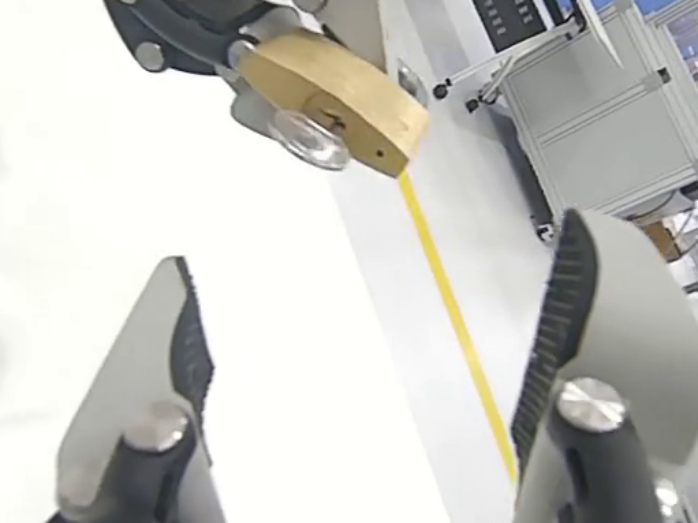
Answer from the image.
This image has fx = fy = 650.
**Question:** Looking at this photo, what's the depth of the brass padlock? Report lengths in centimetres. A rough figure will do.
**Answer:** The camera is 17 cm from the brass padlock.

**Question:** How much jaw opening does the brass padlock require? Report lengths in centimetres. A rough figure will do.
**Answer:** Best guess: 2 cm.

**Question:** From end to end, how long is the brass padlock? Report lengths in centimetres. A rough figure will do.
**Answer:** Probably 5 cm.

